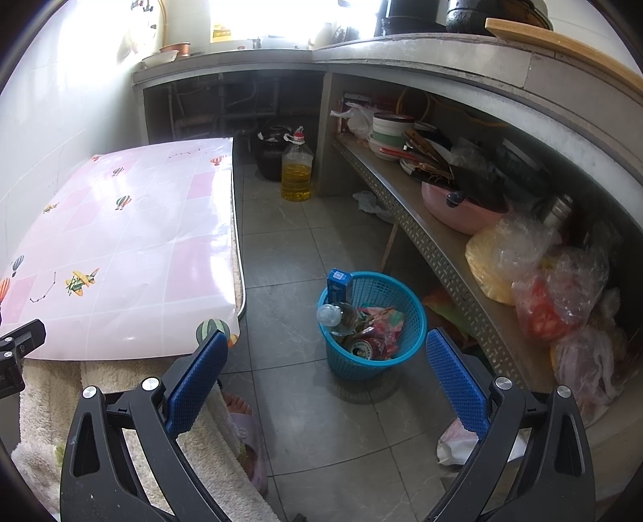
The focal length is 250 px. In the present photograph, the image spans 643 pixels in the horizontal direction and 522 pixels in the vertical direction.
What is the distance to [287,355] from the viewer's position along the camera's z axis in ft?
2.12

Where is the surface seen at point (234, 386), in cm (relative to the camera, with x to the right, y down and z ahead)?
(-24.7, 31.4, 56.0)

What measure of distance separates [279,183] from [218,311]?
1233mm

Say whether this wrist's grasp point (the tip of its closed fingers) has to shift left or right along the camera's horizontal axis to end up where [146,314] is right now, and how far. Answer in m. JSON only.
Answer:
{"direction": "left", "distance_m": 0.169}

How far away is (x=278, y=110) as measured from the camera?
4.105 ft

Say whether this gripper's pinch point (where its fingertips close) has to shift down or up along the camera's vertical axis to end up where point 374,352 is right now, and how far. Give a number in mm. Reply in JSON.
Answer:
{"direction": "down", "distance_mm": 155}

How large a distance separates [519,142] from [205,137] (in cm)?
170.6

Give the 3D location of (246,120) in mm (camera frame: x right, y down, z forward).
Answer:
(-506, -893, 1271)

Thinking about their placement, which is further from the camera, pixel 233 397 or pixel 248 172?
pixel 248 172

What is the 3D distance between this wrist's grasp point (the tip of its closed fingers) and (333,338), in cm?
38.8

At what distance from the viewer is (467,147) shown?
632mm

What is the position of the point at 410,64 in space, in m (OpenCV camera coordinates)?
(0.147, -0.362, 0.318)

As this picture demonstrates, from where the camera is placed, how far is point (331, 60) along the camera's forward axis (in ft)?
2.15

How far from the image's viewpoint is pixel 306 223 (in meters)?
1.08

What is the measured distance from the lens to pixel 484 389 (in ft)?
0.21

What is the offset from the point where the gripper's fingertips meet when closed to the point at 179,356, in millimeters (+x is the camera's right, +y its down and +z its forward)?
(-125, 38, 39)

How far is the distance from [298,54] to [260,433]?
1448 mm

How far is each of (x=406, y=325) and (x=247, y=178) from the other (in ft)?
3.95

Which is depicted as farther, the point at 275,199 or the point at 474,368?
the point at 275,199

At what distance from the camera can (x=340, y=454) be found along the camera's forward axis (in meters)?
0.47

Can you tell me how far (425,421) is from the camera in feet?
1.74

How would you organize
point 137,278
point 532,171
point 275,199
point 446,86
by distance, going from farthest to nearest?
1. point 275,199
2. point 532,171
3. point 446,86
4. point 137,278

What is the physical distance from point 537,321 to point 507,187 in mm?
425

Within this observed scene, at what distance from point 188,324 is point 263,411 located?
465mm

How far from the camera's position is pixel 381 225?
3.689 ft

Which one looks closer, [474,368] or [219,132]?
[474,368]

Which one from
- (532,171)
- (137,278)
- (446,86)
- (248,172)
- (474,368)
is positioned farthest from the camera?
(248,172)
